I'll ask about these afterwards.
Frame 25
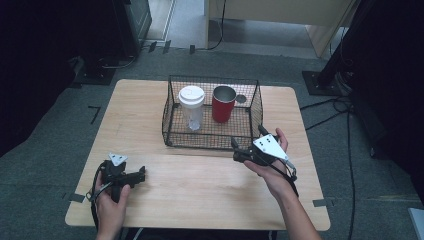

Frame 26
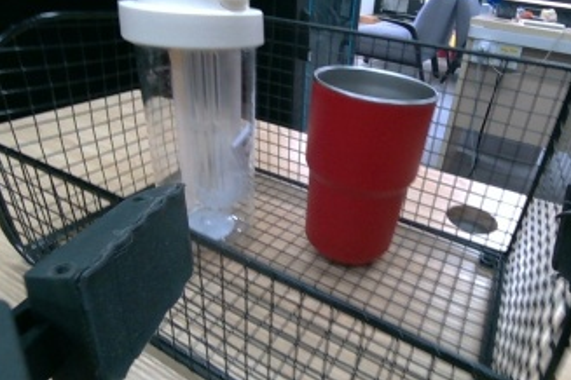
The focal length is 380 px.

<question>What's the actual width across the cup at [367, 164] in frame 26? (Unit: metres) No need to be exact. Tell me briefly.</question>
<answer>Around 0.08 metres, I'd say.</answer>
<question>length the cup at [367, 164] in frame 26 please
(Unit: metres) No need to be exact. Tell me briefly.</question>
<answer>0.15 metres.</answer>
